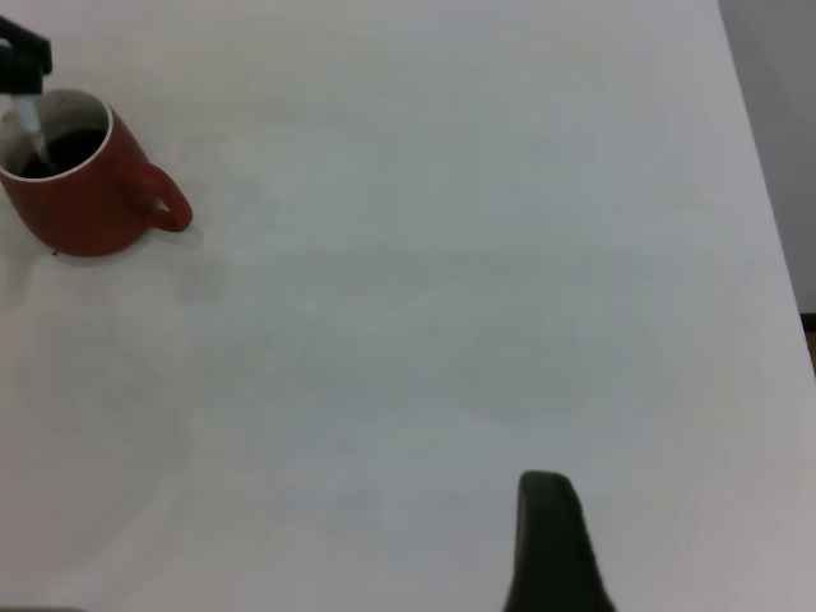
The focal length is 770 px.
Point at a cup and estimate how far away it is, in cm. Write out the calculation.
Location: (83, 211)
Opposite edges: (28, 226), (134, 138)
Size in the image = sqrt((134 - 28)^2 + (226 - 138)^2) = 138 px
Real size ≈ 9.1 cm
Depth = focal length * real size / size in the image = 770 * 9.1 / 138 = 50.8 cm
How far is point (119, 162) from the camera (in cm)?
50.5
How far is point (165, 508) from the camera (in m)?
0.465
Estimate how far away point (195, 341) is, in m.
0.518
